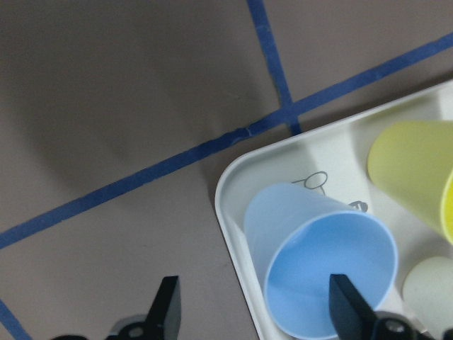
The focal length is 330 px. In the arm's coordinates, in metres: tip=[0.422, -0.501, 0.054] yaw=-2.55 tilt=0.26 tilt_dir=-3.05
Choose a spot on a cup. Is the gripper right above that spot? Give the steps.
Cup: pixel (306, 236)
Where the gripper would land: (224, 233)
Offset right in the image: about 0.053 m
Offset up in the image: about -0.003 m
Image right, in the arm's axes = (cos(yaw), sin(yaw)) = (cos(-2.55), sin(-2.55)) = (-0.830, -0.558)
Image up, in the arm's axes = (-sin(yaw), cos(yaw)) = (0.558, -0.830)
Move = offset right * image right + offset up * image up = 0.053 * (-0.830, -0.558) + (-0.003) * (0.558, -0.830) = (-0.046, -0.027) m
Goal = tip + move = (0.422, -0.501) + (-0.046, -0.027) = (0.376, -0.528) m
Length of the move = sqrt((-0.046)^2 + (-0.027)^2) = 0.053 m
Lined up (within 0.02 m)? 0.053 >= 0.02, so no
